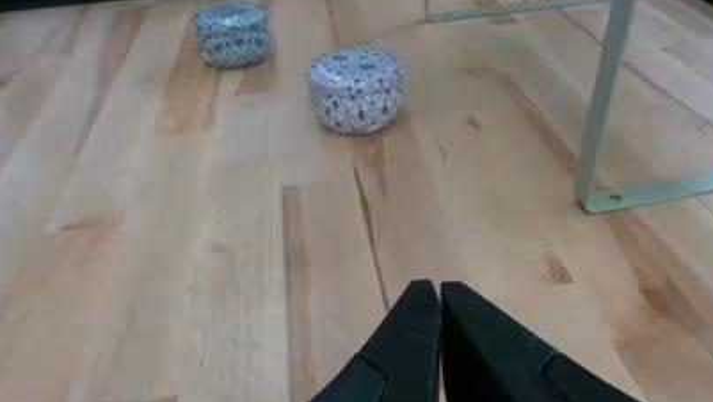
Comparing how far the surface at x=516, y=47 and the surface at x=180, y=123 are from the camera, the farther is the surface at x=516, y=47.
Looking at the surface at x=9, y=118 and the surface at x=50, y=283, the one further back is the surface at x=9, y=118.
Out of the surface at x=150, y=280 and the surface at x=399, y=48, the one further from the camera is the surface at x=399, y=48.
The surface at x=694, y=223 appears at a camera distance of 28.5cm.
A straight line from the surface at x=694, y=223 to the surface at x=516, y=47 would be 24.4cm long.
